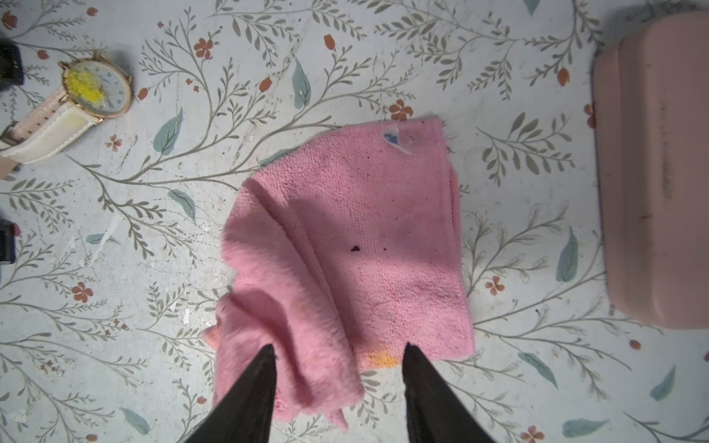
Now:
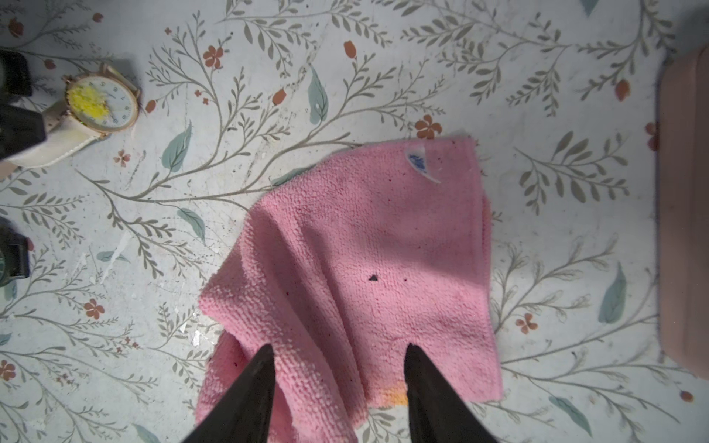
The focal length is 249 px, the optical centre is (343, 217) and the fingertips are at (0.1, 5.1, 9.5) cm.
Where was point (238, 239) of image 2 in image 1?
[228, 215]
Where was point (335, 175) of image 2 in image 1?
[318, 153]
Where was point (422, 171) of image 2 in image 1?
[397, 147]
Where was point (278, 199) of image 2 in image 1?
[266, 176]
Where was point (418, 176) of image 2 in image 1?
[393, 152]
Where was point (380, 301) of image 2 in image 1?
[363, 270]
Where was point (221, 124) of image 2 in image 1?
[211, 110]
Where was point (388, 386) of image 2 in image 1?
[372, 349]
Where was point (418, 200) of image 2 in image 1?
[394, 174]
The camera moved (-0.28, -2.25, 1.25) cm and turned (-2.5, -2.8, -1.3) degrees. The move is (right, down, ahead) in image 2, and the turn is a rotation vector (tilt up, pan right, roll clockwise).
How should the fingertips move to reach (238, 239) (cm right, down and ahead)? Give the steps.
Same point in image 1: (228, 215)
Lens distortion: small
With the camera's turn undone = (228, 215) rotated by (2.5, 2.8, 1.3) degrees = (242, 202)
Disparity in y = 202 - 239 = -37 px
Pixels from centre = 202 - 217 = -15 px
Depth = (focal length × move down - pixels from centre × move ahead) / disparity = (249 × (-2.25) - (-15) × 1.25) / (-37) = (-560.25 - (-18.75)) / (-37) = -541.5 / (-37) = 14.6 cm
Right of the camera = (x - centre x) × depth / focal length = (238 - 343) × 14.6 / 249 = -6.2 cm
Down from the camera = (y - centre y) × depth / focal length = (239 - 217) × 14.6 / 249 = 1.3 cm
From the fingertips = (right, down, depth) - fingertips = (-6.2, 1.3, 14.6) - (0.1, 5.1, 9.5) = (-6.3, -3.8, 5.1) cm
Between the fingers? no
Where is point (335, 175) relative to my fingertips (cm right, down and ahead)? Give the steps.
Same point in image 1: (318, 153)
Lens distortion: small, but non-square pixels can throw off triangulation
Depth by eye ≈ 14.9 cm
Right of the camera ≈ -0.5 cm
Down from the camera ≈ -2.3 cm
From the fingertips = (right, down, depth) - fingertips = (-0.5, -2.3, 14.9) - (0.1, 5.1, 9.5) = (-0.6, -7.4, 5.4) cm
Between the fingers? no
